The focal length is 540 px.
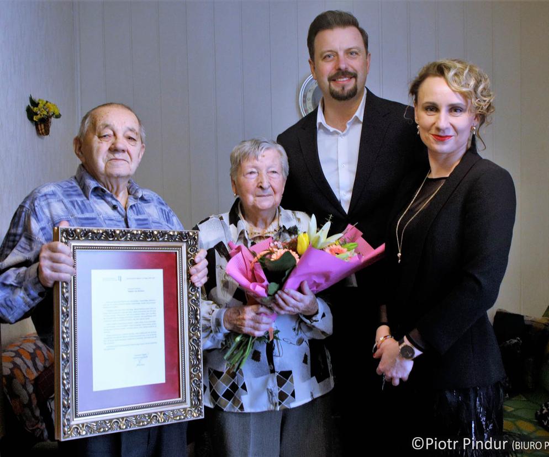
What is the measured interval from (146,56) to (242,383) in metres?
3.21

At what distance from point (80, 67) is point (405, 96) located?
2.65 metres

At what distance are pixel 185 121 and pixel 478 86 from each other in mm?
2983

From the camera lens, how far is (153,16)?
4.33 m

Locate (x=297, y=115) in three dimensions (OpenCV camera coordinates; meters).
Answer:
(0.19, -0.93, 4.48)

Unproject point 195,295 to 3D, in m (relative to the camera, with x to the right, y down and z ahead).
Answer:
(-0.24, 0.20, 1.65)

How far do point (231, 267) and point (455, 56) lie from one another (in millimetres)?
3648

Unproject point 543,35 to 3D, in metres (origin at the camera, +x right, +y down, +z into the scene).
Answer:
(2.27, -1.64, 4.60)

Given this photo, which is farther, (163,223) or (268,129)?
(268,129)

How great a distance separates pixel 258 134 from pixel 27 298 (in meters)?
3.23

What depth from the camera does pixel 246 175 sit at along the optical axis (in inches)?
83.0

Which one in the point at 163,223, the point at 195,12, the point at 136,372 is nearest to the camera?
the point at 136,372

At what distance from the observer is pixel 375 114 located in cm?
247

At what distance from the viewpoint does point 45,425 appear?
2402 millimetres

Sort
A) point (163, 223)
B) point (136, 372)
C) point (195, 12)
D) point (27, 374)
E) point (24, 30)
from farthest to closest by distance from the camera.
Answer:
point (195, 12) → point (24, 30) → point (27, 374) → point (163, 223) → point (136, 372)

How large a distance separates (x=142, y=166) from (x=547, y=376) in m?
3.23

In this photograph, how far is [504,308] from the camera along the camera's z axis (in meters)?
4.63

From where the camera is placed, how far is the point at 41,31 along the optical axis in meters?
3.47

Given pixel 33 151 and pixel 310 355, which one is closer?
pixel 310 355

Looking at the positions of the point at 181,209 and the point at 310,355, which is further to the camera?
the point at 181,209

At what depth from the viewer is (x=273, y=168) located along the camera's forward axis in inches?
84.1

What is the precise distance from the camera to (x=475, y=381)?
1.69 metres

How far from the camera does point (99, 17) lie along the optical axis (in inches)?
170
